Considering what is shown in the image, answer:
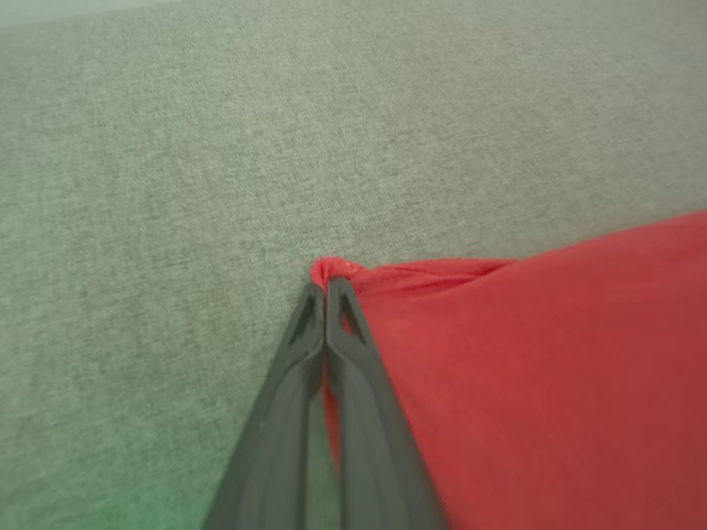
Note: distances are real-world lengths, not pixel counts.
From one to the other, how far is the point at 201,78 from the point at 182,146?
0.115 ft

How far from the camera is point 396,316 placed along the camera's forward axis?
100mm

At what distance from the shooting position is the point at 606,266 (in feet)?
0.39

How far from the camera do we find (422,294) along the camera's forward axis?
10.4 centimetres

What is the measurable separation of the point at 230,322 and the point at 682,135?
197 millimetres

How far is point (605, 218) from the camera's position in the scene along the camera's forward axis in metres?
0.13

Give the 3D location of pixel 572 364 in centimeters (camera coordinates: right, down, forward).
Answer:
(6.1, 2.8, 10.2)

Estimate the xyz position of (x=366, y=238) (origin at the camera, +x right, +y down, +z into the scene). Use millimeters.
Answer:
(4, -8, 107)

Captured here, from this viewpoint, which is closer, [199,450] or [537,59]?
[199,450]

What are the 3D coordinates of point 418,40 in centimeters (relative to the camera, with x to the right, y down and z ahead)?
(2.8, -9.8, 15.9)

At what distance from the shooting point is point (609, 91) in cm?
16.3

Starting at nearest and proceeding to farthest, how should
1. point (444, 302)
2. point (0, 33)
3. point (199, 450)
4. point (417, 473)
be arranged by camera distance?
point (417, 473) → point (199, 450) → point (444, 302) → point (0, 33)

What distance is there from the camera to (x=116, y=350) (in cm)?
8.2

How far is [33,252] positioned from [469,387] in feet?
0.41

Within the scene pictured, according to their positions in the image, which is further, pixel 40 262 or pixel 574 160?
pixel 574 160

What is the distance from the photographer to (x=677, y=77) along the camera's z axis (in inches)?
7.06

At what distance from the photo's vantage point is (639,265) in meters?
0.12

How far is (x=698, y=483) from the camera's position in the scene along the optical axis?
9.3cm

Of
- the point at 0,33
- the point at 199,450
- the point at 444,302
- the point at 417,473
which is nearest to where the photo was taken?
the point at 417,473

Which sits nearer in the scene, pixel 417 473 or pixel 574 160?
pixel 417 473

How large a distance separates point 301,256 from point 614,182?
0.12 meters

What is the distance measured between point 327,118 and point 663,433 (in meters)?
0.14

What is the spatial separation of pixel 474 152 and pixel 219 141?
0.09 metres
